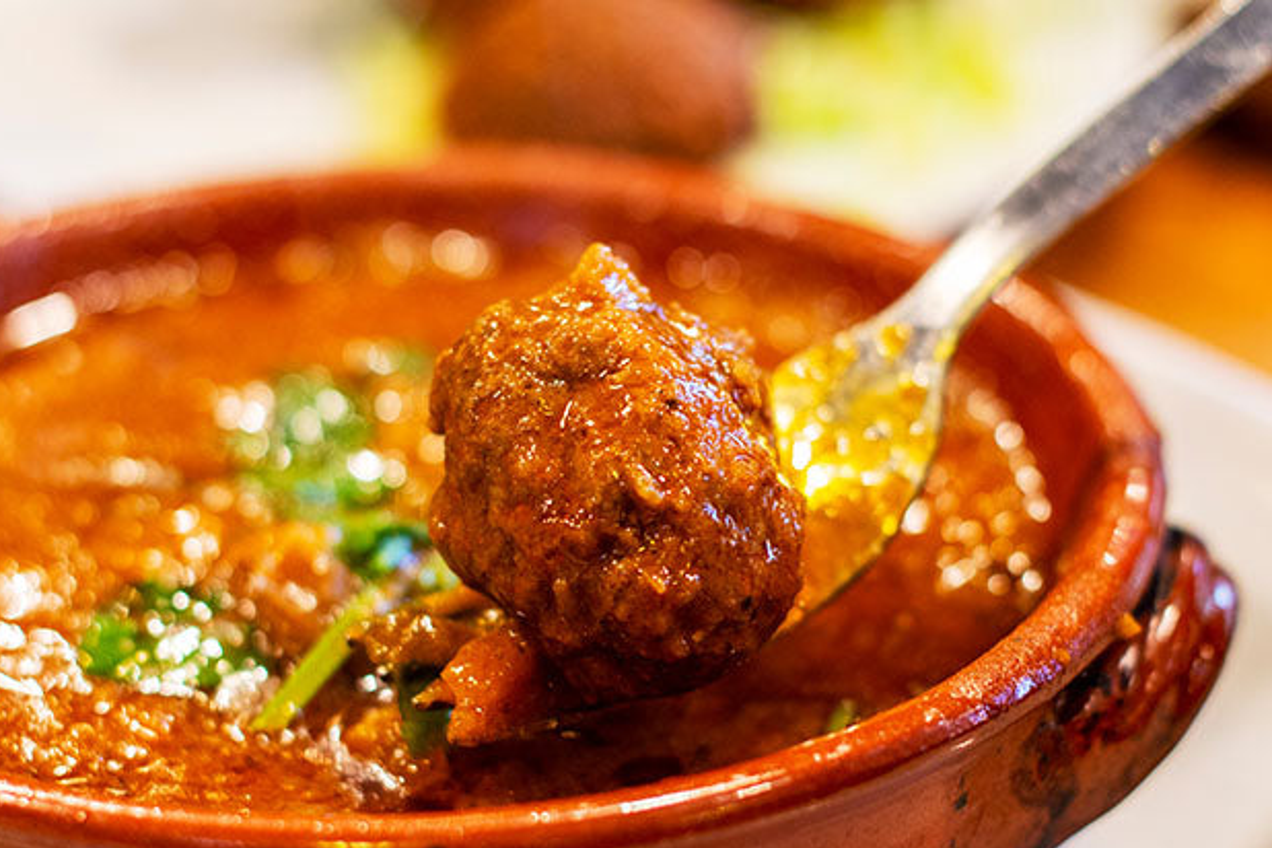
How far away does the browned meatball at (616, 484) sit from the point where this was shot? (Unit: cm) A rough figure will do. Around 23cm
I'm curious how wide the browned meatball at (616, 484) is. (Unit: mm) Around 39mm
